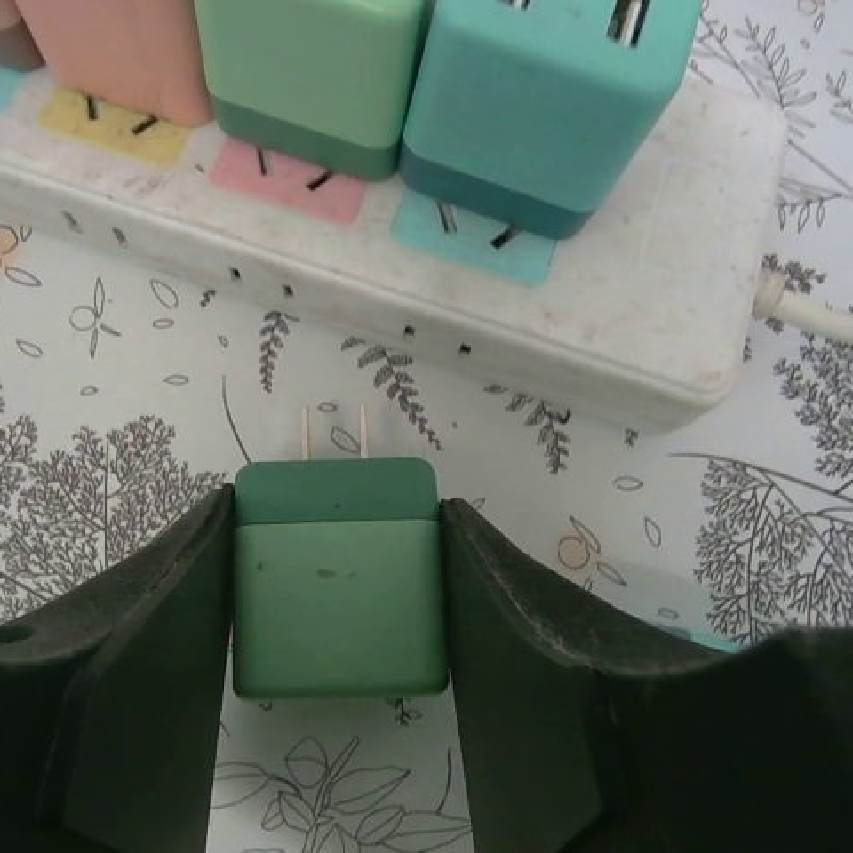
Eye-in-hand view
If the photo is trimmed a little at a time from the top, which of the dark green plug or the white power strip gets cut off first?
the white power strip

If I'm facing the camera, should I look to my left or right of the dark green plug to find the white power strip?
left

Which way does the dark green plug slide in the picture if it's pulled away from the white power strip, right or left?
left

